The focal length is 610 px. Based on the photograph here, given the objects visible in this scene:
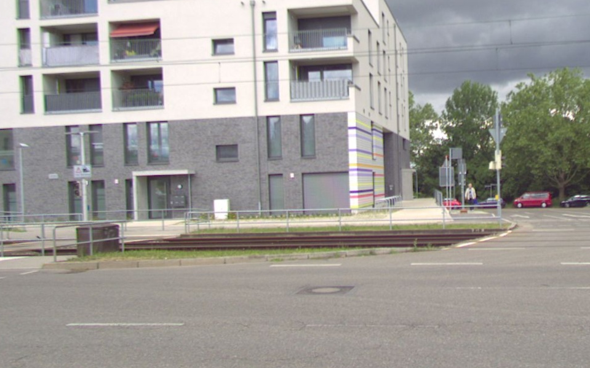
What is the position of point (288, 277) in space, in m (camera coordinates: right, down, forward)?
(-0.09, 1.61, 11.01)

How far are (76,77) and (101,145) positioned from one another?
532 cm

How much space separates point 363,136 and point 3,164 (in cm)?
2509

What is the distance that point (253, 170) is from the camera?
37.4 meters

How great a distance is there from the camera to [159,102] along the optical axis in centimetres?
3940

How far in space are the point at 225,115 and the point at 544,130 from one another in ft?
163

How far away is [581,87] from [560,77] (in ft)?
9.21

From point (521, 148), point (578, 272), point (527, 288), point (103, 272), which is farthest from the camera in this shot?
point (521, 148)

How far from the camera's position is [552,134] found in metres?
71.6

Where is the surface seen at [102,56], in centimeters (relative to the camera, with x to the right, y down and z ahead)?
(-1145, -757, 4000)

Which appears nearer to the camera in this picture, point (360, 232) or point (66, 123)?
point (360, 232)

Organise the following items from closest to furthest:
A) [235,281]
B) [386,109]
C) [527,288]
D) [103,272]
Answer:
1. [527,288]
2. [235,281]
3. [103,272]
4. [386,109]

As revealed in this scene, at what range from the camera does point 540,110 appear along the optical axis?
73.2 m

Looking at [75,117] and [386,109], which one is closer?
[75,117]

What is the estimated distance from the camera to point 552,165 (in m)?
70.4

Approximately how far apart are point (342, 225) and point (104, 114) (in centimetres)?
1895

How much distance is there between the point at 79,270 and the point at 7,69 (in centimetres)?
3200

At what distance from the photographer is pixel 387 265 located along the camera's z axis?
1194cm

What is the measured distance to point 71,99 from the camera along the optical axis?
4079 cm

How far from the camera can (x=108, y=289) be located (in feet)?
34.2

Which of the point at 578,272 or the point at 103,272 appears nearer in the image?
the point at 578,272

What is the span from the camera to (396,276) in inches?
402

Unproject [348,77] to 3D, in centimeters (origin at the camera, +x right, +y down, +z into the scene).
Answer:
(336, -637, 3793)
